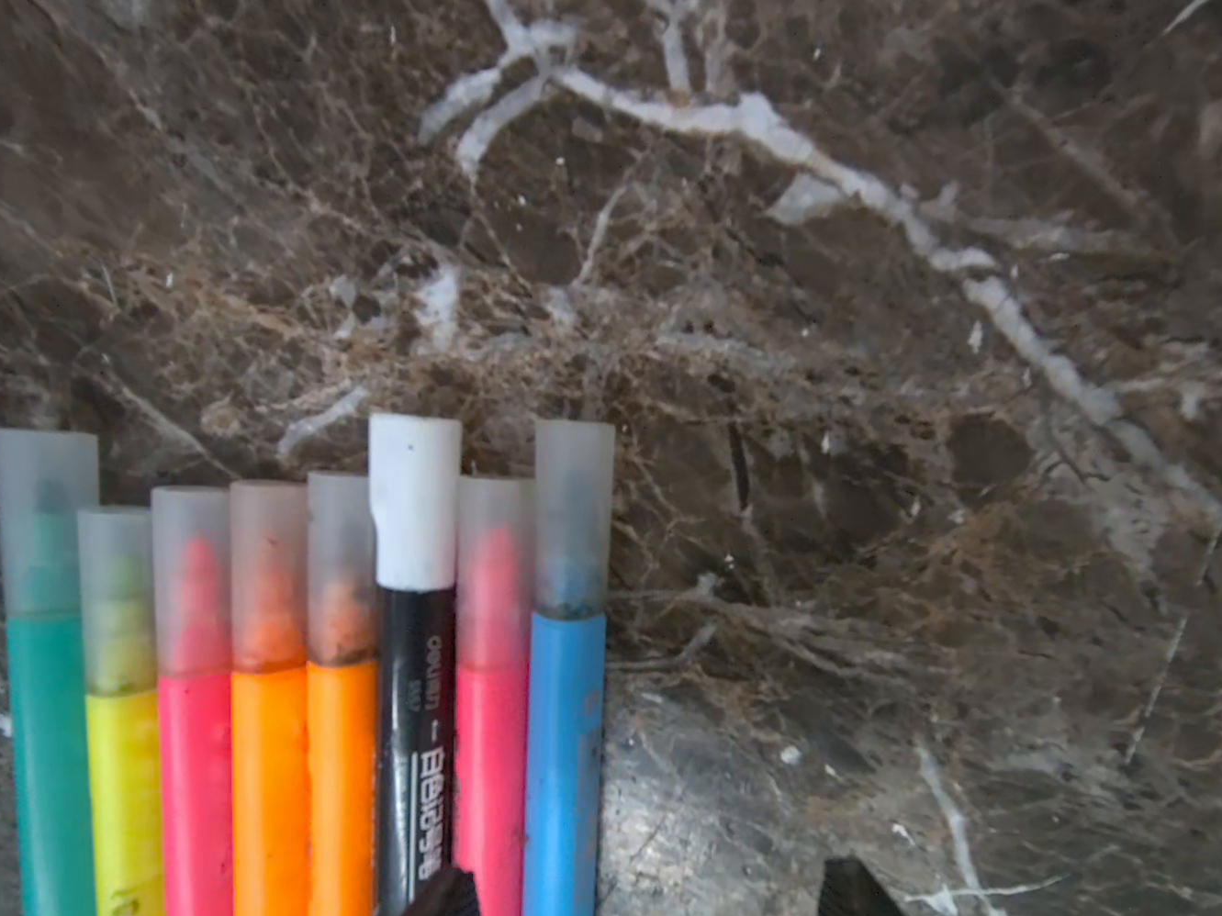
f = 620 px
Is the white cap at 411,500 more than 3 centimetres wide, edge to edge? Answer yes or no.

no

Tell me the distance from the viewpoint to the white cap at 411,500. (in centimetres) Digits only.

11.9

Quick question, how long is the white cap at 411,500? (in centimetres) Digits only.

3.2

